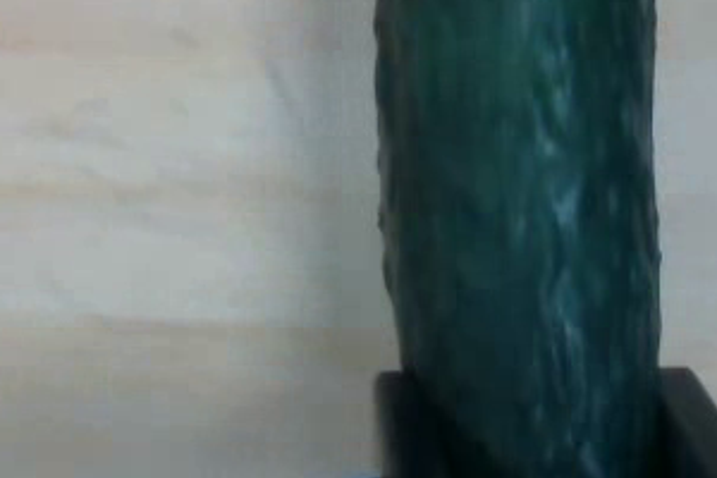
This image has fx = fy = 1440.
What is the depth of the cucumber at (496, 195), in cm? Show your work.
Physical size ≈ 3.4 cm
Opposite edges: (382, 200), (652, 190)
Size in pixels = √((652 - 382)² + (200 - 190)²) = 270 px
Distance from the camera = focal length · physical size / size in pixels = 1440 · 3.4 / 270 = 18.1 cm
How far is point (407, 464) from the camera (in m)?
0.166
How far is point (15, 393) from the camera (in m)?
0.249
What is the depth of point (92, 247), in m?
0.251
